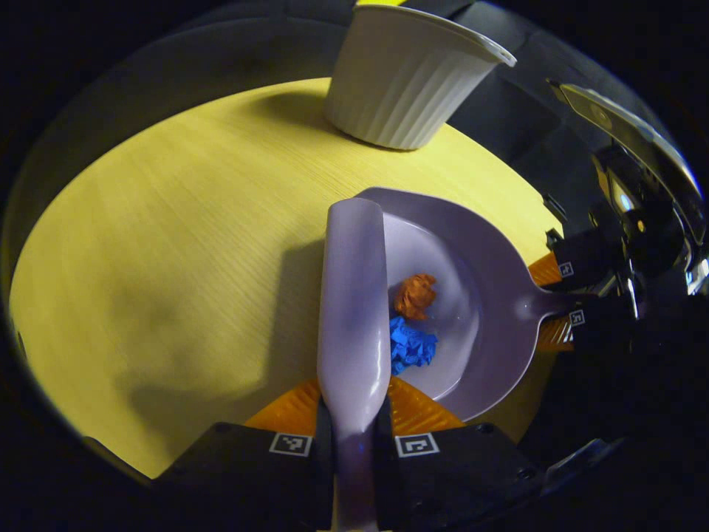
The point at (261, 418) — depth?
Approx. 8.2 centimetres
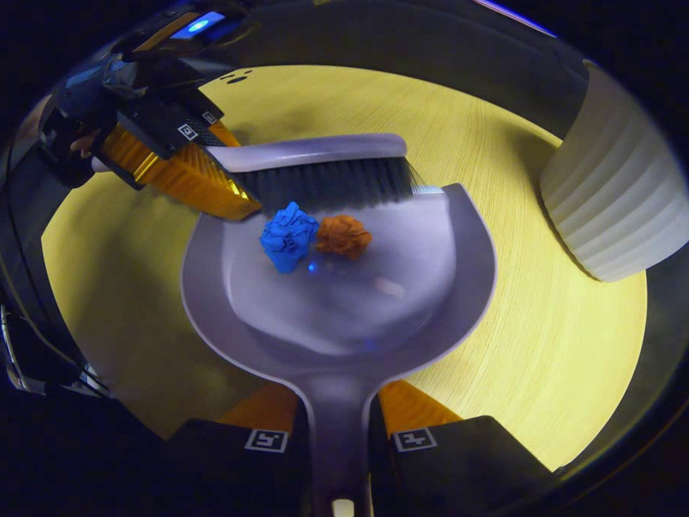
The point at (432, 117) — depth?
Approx. 25.9 centimetres
